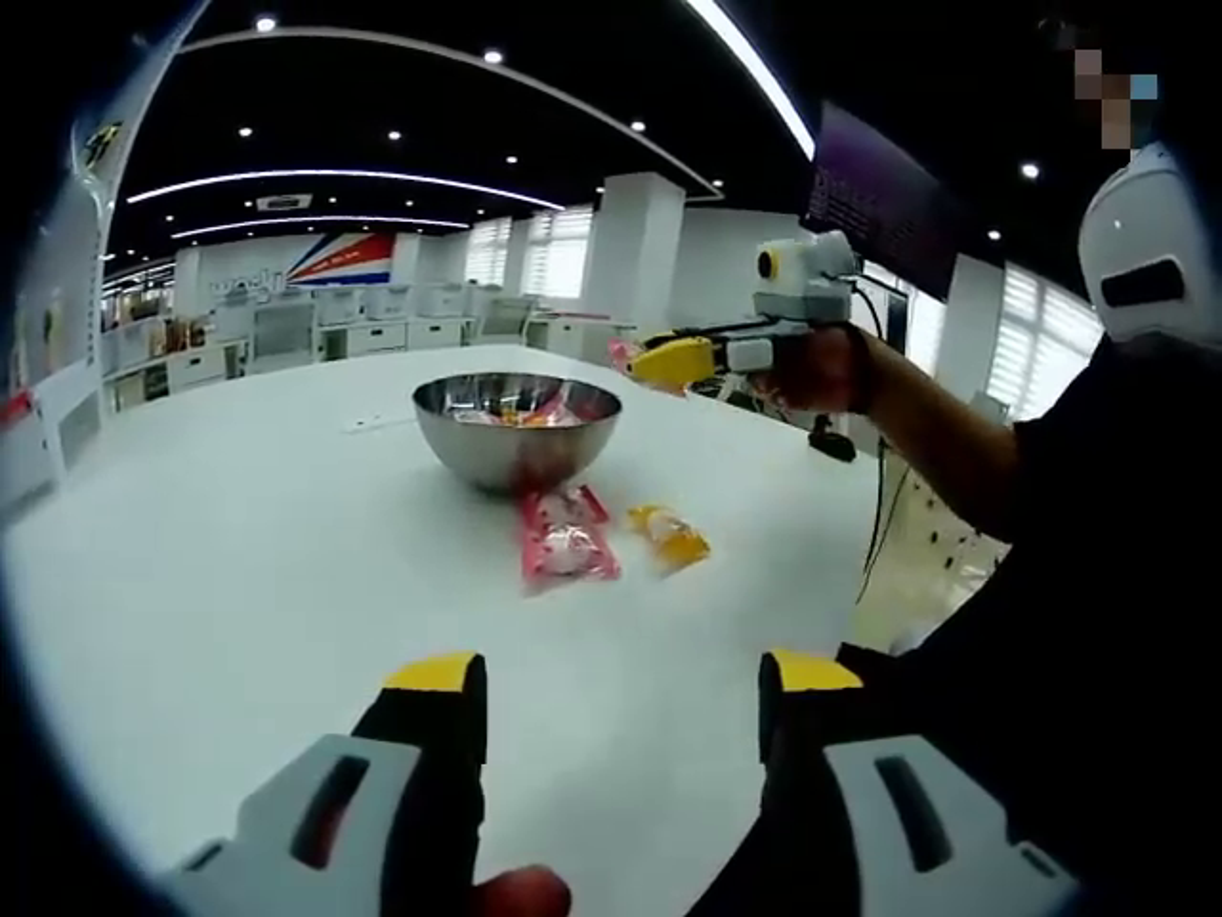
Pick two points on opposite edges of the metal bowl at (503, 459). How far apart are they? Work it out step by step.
Physical span ≈ 15.4 cm
Edge pixels: (424, 432), (610, 432)
Span in the image = 610 - 424 = 186 px
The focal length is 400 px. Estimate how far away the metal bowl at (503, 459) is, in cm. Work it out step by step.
Distance from the camera = focal length × physical span / span in the image = 400 × 15.4 / 186 = 33.1 cm
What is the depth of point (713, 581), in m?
0.295
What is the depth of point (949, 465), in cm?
27.3
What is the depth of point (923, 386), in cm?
27.0
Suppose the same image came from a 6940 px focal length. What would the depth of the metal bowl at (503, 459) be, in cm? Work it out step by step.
Distance from the camera = focal length × physical span / span in the image = 6940 × 15.4 / 186 = 574.6 cm
